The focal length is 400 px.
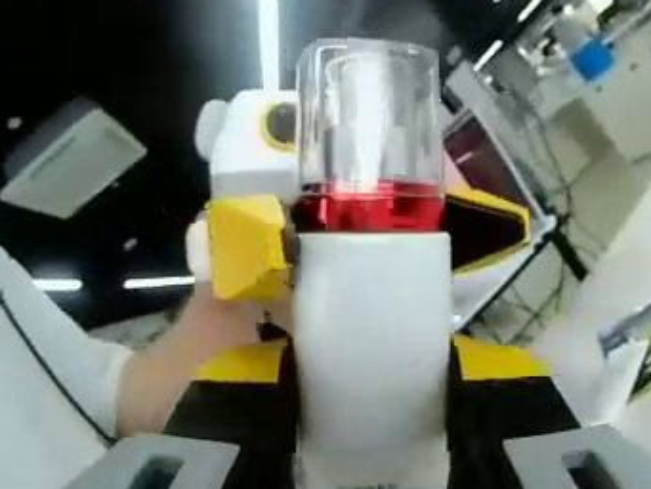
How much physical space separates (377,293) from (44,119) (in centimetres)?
272.6

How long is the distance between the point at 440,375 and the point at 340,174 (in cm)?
5.3

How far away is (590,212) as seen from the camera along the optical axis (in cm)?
243.8

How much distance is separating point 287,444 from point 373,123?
0.071 metres

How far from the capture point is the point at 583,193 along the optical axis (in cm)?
282.5

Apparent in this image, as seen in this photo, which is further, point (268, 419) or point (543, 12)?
point (543, 12)

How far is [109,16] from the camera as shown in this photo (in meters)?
1.747

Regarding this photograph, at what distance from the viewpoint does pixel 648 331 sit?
0.380 metres

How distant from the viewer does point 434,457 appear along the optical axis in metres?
0.091

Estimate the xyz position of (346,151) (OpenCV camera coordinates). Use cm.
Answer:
(0.5, -2.0, 8.7)

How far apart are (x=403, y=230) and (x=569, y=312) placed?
0.640 meters

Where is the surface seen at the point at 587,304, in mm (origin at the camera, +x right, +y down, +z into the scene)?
(416, 118, 557)

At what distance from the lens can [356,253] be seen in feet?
0.288

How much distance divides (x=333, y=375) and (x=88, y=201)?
3.523 metres

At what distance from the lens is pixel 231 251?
8.9cm

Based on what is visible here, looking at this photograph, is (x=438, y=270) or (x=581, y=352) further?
(x=581, y=352)

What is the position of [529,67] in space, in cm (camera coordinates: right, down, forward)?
(284.1, -238.6, 471.1)

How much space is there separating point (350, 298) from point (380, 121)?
4.0 cm

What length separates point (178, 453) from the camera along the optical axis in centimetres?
6.5

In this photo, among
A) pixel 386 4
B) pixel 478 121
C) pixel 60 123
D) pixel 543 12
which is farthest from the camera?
pixel 543 12

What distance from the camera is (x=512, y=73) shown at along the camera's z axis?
16.076 ft

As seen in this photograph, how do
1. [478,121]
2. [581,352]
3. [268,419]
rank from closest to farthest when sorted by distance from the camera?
[268,419]
[581,352]
[478,121]

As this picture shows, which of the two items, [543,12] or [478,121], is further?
[543,12]
